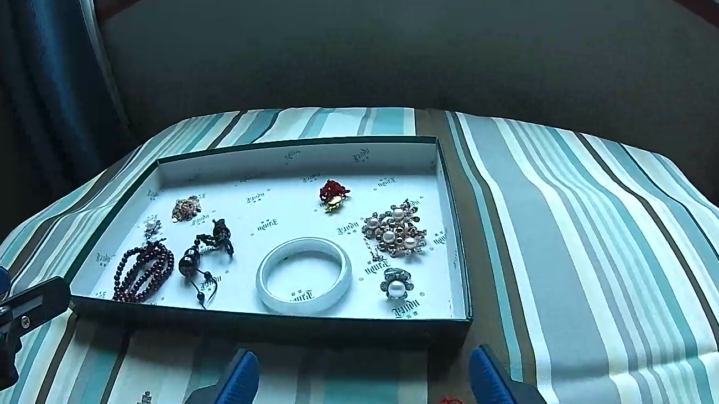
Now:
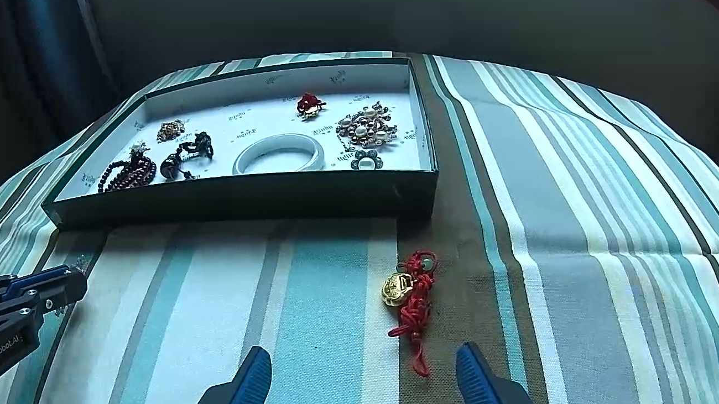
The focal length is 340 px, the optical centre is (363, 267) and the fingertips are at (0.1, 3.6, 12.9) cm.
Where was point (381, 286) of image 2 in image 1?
out of view
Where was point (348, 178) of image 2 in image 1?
[380, 324]
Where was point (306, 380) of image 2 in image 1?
out of view
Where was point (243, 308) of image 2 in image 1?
out of view
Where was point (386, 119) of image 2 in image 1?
[415, 219]
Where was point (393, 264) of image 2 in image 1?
out of view
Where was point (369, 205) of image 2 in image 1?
[400, 341]
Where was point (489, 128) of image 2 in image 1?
[519, 222]
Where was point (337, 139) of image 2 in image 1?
[363, 243]
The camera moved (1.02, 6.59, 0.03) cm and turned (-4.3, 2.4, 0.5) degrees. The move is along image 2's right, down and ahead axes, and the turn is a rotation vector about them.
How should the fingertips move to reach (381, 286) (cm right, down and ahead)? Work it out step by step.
Match in image 1: out of view, so can't triangulate
Estimated depth ≈ 17.5 cm
Right of the camera = (x - centre x) · depth / focal length = (381 - 363) · 17.5 / 340 = 0.9 cm
Down from the camera = (y - centre y) · depth / focal length = (286 - 267) · 17.5 / 340 = 1.0 cm
From the fingertips = (right, down, depth) - fingertips = (0.9, 1.0, 17.5) - (0.1, 3.6, 12.9) = (0.8, -2.6, 4.6) cm
Between the fingers? no
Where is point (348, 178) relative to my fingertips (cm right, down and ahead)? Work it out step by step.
Match in image 1: (380, 324)
Lens distortion: small
Without the rotation = (380, 324) rotated by (4.3, -2.4, -0.5) degrees = (366, 298)
Parallax in y = 298 - 178 = 120 px
Pixels from centre = 298 - 267 = 31 px
Depth = (focal length · move down - pixels from centre · move ahead) / parallax = (340 · 6.59 - 31 · 0.03) / 120 = (2240.6 - 0.93) / 120 = 2239.67 / 120 = 18.7 cm
Right of the camera = (x - centre x) · depth / focal length = (348 - 363) · 18.7 / 340 = -0.8 cm
Down from the camera = (y - centre y) · depth / focal length = (178 - 267) · 18.7 / 340 = -4.9 cm
From the fingertips = (right, down, depth) - fingertips = (-0.8, -4.9, 18.7) - (0.1, 3.6, 12.9) = (-0.9, -8.5, 5.8) cm
Between the fingers? no
